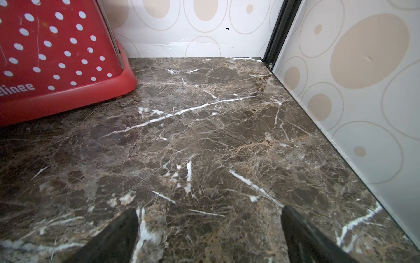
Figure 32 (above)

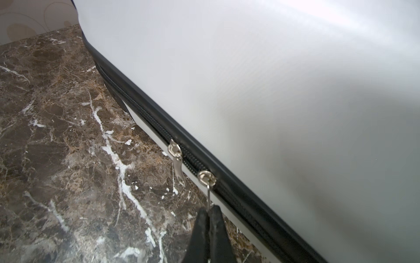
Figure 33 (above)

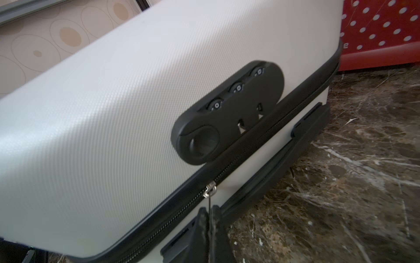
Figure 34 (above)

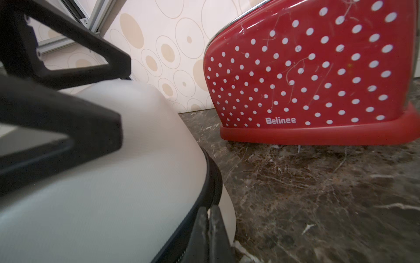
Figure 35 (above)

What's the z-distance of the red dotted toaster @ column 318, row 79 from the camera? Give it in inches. 6.8
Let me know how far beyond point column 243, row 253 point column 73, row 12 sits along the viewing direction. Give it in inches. 16.1
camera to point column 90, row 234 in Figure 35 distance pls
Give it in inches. 2.8
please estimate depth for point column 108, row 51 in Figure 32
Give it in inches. 8.3
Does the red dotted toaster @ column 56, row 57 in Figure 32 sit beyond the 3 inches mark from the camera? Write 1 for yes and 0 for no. 1
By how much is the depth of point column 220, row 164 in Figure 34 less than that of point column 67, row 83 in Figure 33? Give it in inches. 7.3
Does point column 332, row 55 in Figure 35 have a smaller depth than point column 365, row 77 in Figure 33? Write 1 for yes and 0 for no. 0
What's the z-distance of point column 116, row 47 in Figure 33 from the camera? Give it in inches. 4.2
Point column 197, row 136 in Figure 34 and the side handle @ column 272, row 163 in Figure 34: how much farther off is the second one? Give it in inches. 2.6
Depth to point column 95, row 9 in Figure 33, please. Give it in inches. 4.3
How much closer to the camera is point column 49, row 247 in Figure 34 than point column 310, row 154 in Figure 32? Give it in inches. 5.5
